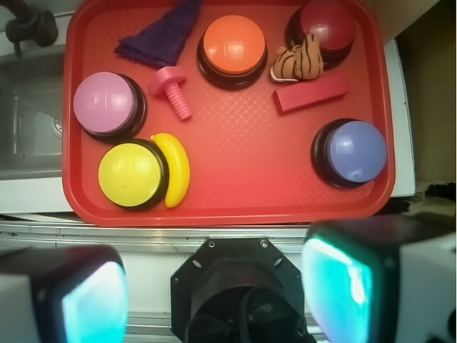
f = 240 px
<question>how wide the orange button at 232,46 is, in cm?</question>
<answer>7.0</answer>
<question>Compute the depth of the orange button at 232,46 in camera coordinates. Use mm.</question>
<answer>260</answer>
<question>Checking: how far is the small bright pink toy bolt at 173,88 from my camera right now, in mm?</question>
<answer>271</answer>
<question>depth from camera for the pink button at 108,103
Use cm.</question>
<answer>26.0</answer>
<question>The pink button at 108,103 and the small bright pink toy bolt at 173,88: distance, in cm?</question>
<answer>7.5</answer>
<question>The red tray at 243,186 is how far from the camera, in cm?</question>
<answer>28.9</answer>
